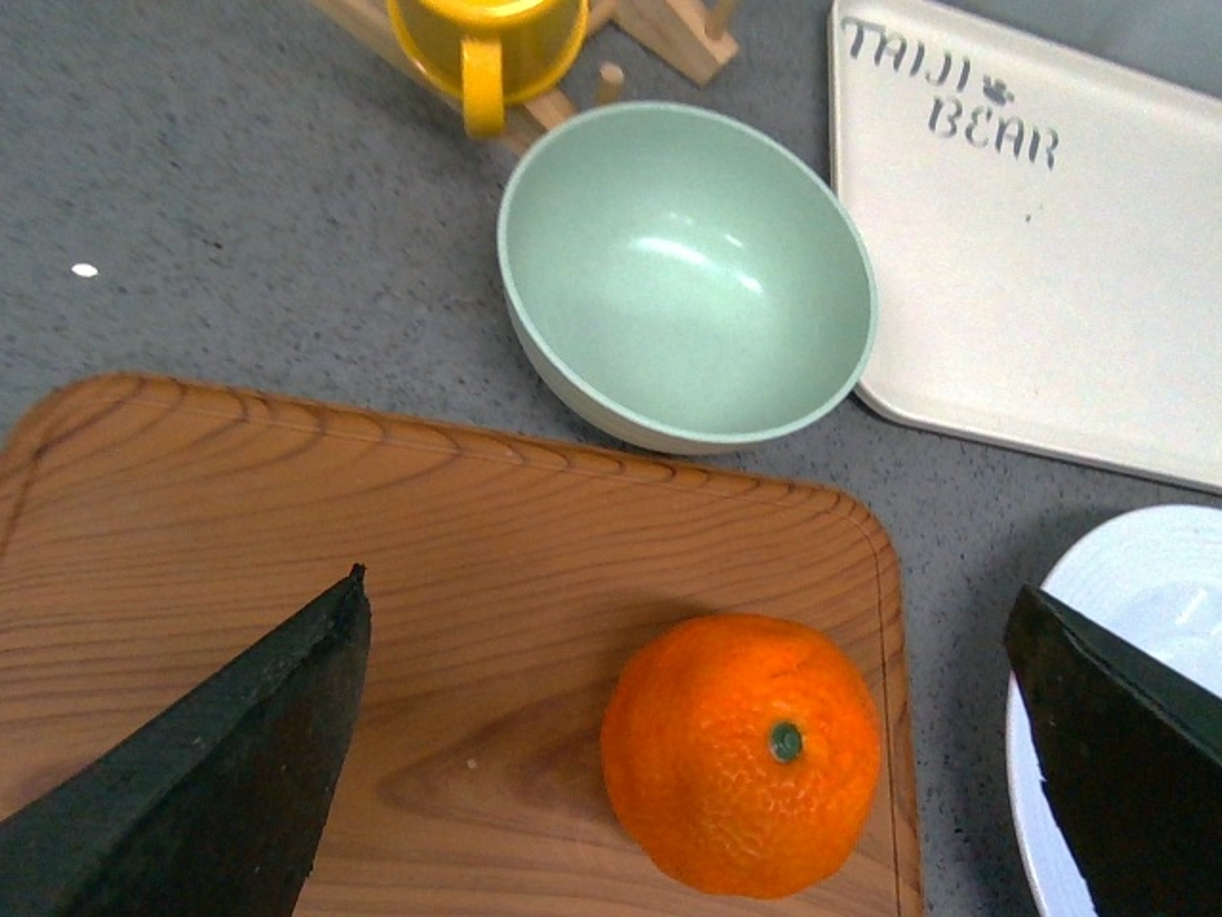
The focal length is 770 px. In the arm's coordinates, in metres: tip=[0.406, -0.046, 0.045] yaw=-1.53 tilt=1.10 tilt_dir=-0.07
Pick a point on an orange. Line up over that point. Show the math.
Orange: at (741, 753)
Going straight down, the gripper lands at: (521, 794)
Error right in the image ≈ 0.043 m
Error up in the image ≈ 0.000 m
Image right, in the arm's axes = (cos(yaw), sin(yaw)) = (cos(-1.53), sin(-1.53)) = (0.041, -0.999)
Image up, in the arm's axes = (-sin(yaw), cos(yaw)) = (0.999, 0.041)
Move = error right × image right + error up × image up = 0.043 × (0.041, -0.999) + 0.000 × (0.999, 0.041) = (0.002, -0.043) m
Target = tip + move = (0.406, -0.046) + (0.002, -0.043) = (0.408, -0.089) m
Length of the move = √(0.002² + (-0.043)²) = 0.043 m
Lined up to begin with (within 0.02 m)? 0.043 ≥ 0.02, so no
